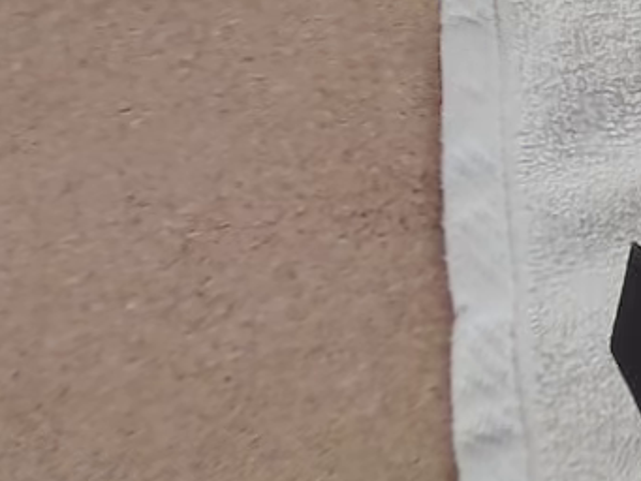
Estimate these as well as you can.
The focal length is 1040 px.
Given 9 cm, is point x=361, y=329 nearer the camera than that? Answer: no
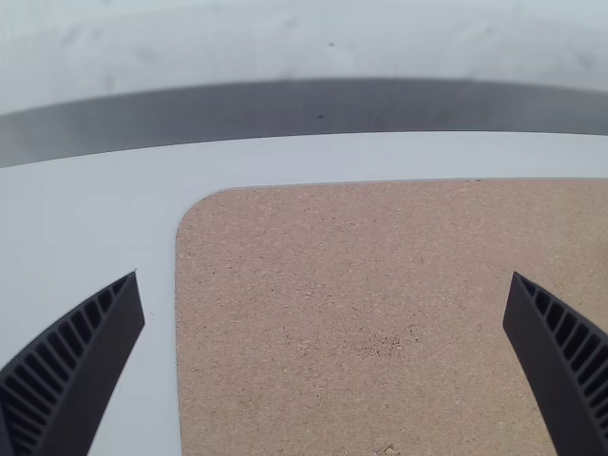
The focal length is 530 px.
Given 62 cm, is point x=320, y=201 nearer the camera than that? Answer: yes
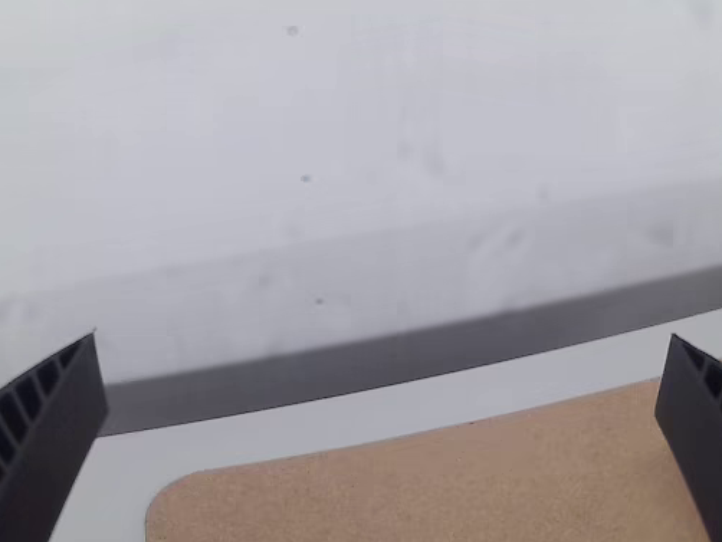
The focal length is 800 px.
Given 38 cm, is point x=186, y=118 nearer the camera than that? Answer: no
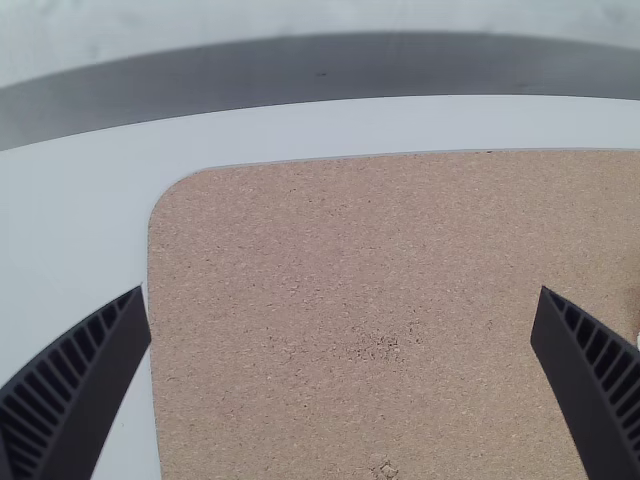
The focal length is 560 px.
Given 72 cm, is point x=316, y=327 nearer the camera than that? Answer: yes
